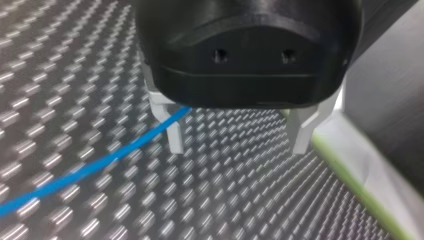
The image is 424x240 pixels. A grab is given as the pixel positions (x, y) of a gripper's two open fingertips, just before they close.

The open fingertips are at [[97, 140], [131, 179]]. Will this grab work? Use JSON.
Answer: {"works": true}

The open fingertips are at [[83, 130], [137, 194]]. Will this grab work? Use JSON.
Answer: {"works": true}

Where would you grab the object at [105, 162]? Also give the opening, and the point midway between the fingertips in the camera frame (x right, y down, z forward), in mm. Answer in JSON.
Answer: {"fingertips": [[99, 143], [129, 175]], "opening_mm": 26, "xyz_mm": [-60, 18, 179]}

